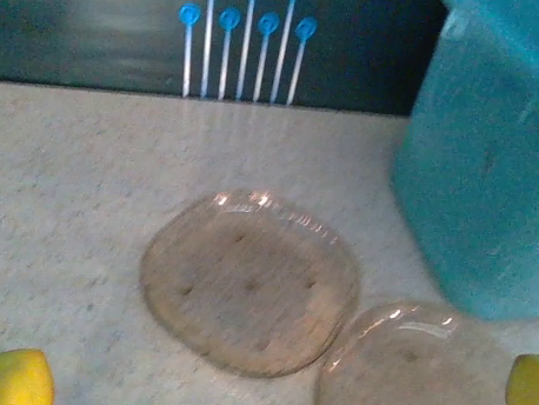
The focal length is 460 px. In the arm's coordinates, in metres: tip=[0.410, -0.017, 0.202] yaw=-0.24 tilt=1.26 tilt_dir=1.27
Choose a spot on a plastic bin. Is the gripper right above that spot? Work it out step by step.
Plastic bin: at (520, 170)
Going straight down, the gripper lands: below the picture
Gap right in the picture ~ 0.154 m
Gap up in the picture ~ 0.162 m
Picture right, in the arm's axes = (cos(yaw), sin(yaw)) = (cos(-0.24), sin(-0.24)) = (0.971, -0.238)
Picture up, in the arm's axes = (-sin(yaw), cos(yaw)) = (0.238, 0.971)
Move = gap right * picture right + gap up * picture up = 0.154 * (0.971, -0.238) + 0.162 * (0.238, 0.971) = (0.188, 0.121) m
Target = tip + move = (0.410, -0.017) + (0.188, 0.121) = (0.598, 0.104) m
Length of the move = sqrt(0.188**2 + 0.121**2) = 0.224 m
Lined up (within 0.02 m)? 0.224 >= 0.02, so no
